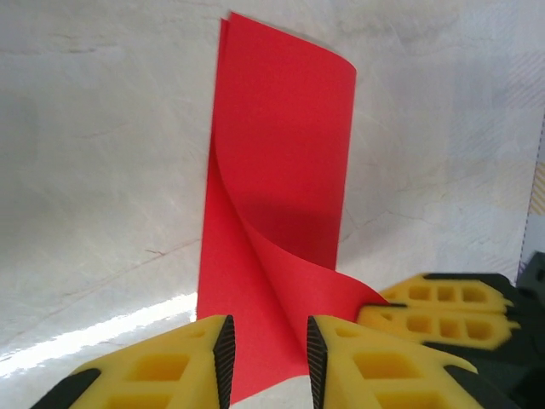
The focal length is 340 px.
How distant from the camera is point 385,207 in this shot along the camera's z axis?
246 millimetres

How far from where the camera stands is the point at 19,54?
101 mm

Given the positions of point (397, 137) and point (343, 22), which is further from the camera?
point (397, 137)

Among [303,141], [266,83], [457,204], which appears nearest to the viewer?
[266,83]

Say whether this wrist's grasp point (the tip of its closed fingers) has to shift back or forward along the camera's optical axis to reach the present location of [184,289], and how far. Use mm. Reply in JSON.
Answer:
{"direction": "forward", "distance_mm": 58}

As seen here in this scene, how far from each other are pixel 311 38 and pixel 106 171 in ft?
0.401

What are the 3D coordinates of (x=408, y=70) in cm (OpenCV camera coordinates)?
(10.0, -9.6, 23.6)

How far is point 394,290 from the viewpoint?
17.4 cm

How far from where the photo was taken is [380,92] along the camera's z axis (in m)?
0.220

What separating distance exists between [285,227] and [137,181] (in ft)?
0.275

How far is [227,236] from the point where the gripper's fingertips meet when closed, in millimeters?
74

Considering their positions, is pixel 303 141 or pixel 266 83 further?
pixel 303 141

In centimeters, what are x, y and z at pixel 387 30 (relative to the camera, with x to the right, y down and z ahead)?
(7.7, -11.3, 21.3)

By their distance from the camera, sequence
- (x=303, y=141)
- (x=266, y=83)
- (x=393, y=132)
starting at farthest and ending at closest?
(x=393, y=132) > (x=303, y=141) > (x=266, y=83)

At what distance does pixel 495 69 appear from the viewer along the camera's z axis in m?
0.338

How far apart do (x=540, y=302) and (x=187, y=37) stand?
0.631 ft

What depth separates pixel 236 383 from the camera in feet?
0.588

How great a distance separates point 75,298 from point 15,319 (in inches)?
0.71

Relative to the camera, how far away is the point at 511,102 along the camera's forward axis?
1.259 ft

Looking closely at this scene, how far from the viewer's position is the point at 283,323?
191 millimetres

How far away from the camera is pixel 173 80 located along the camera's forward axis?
132mm

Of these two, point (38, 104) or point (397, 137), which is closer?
point (38, 104)

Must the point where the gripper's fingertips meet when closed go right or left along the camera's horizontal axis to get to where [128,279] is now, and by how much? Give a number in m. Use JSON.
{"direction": "left", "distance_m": 0.057}

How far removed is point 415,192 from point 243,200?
0.560 feet

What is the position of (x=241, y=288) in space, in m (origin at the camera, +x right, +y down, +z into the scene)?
(-0.013, 0.042, 0.171)

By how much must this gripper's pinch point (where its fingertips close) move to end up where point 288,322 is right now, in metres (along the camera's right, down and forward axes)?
(0.011, 0.031, 0.096)

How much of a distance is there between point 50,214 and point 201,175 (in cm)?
5.8
